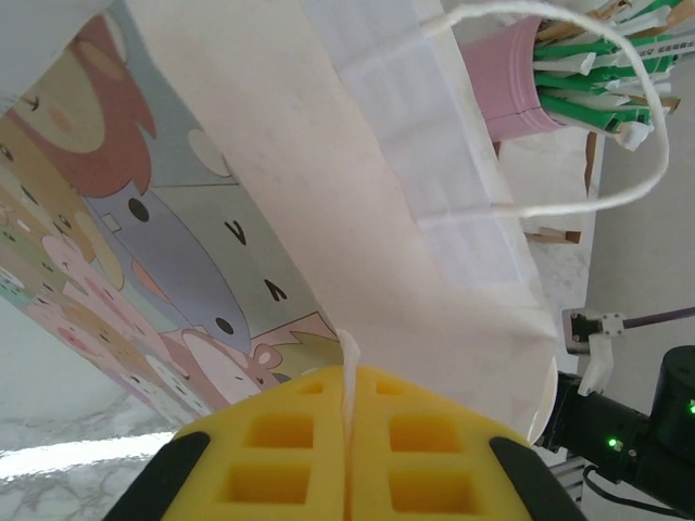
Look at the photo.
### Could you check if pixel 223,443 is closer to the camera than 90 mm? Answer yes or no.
yes

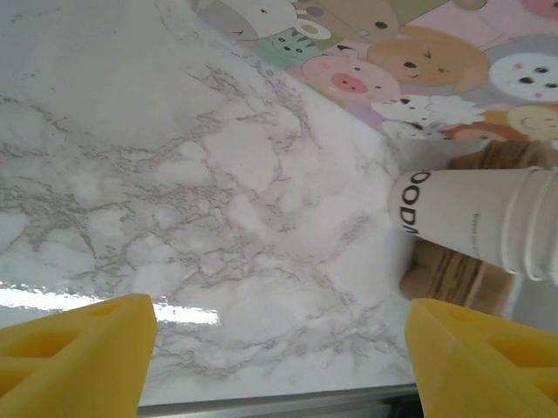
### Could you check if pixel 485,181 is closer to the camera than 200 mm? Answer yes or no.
no

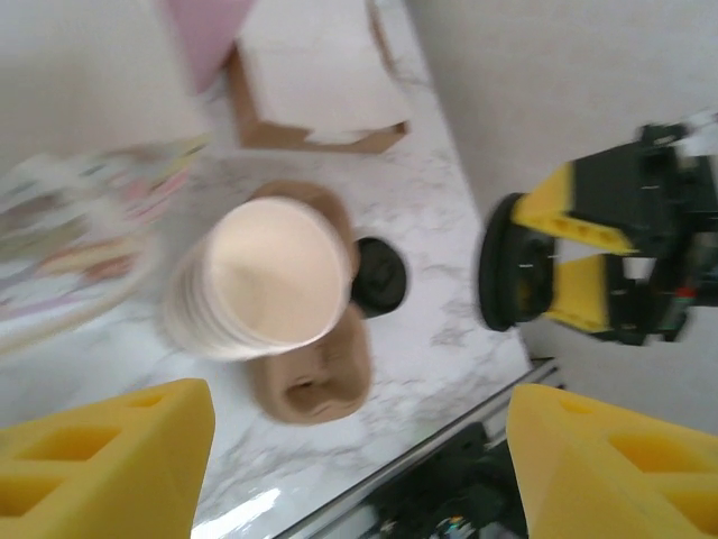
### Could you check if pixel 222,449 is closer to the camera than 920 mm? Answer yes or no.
yes

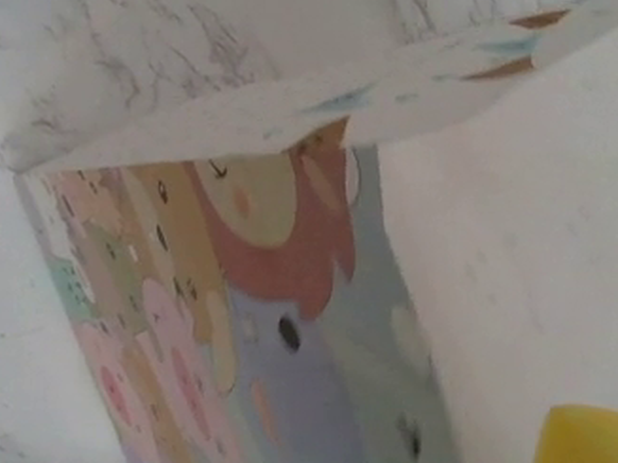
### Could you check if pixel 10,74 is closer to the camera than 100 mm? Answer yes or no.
no

